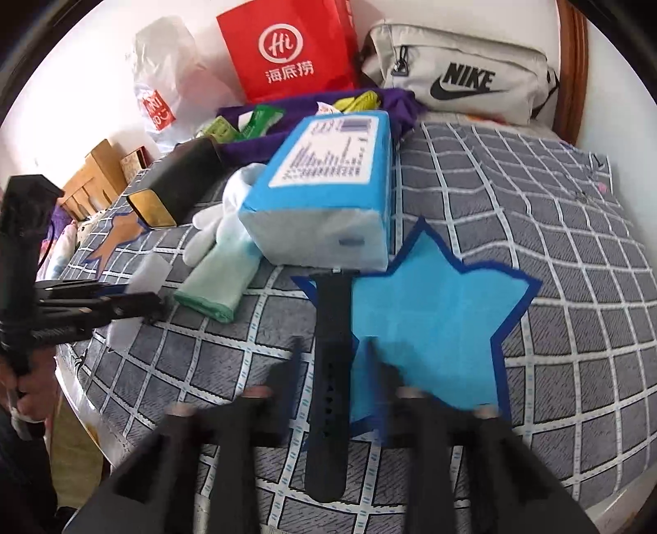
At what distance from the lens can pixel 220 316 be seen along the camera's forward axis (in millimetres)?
160

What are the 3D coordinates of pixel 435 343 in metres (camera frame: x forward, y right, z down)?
(0.127, 0.055, 0.035)

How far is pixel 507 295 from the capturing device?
12.9 centimetres

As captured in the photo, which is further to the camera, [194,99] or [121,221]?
[194,99]

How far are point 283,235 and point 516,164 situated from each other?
284 millimetres

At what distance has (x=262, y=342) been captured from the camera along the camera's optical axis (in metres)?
0.149

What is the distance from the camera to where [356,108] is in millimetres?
228

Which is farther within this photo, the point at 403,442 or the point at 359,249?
the point at 359,249

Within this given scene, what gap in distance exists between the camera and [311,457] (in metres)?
0.098

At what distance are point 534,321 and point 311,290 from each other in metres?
0.146

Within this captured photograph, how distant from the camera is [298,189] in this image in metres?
0.143

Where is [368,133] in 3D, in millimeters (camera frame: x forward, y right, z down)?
(174, 27, -115)

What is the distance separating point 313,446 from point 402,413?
0.057 meters

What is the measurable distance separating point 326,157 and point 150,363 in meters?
0.204

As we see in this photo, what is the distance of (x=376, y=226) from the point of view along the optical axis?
13.4 centimetres

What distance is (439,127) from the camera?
28.4 cm

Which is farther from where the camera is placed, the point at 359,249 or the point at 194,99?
the point at 194,99

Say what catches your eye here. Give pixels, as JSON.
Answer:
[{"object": "grey pouch", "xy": [459, 78]}]
